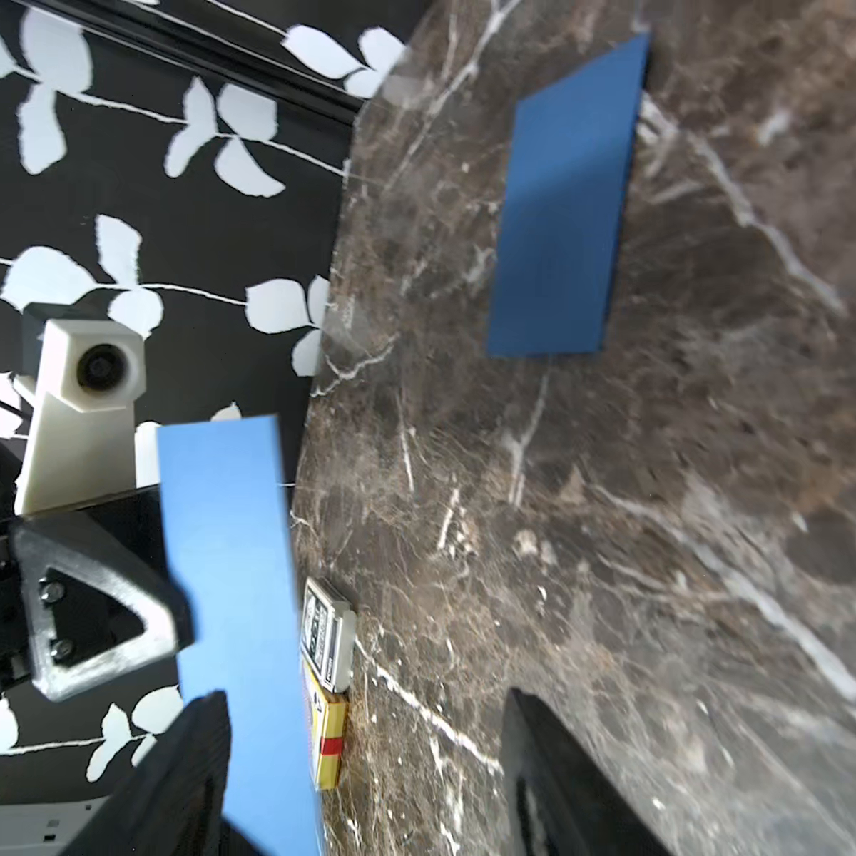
| TCP vertical move in camera frame for the blue paper at pixel (576,123) | up |
| the blue paper at pixel (576,123) left-right relation to gripper | right |
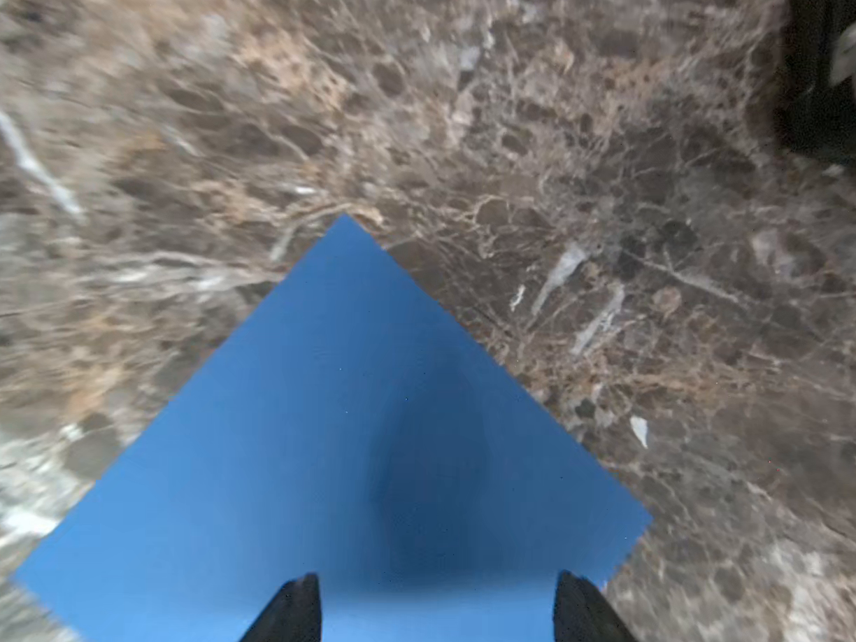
| the blue paper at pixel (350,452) left-right relation to gripper | left |
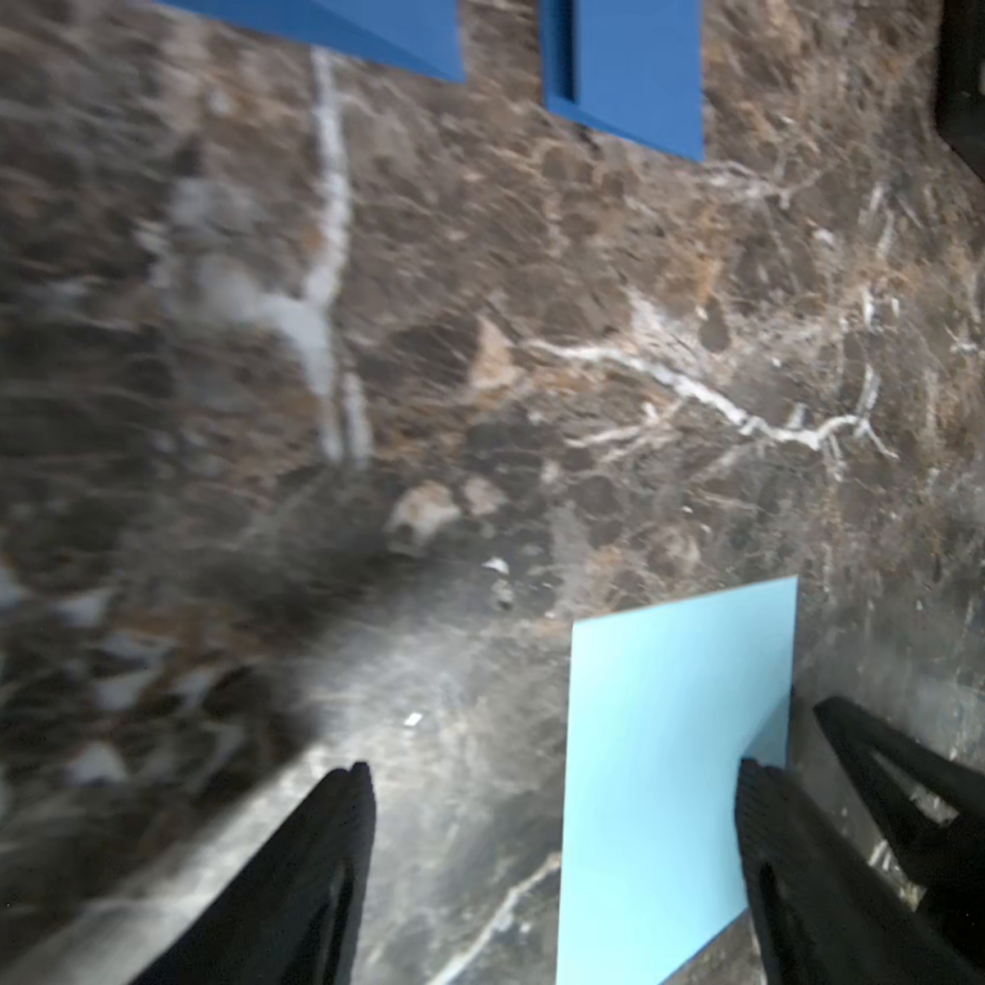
| the paper at pixel (618,49) left-right relation to gripper | right |
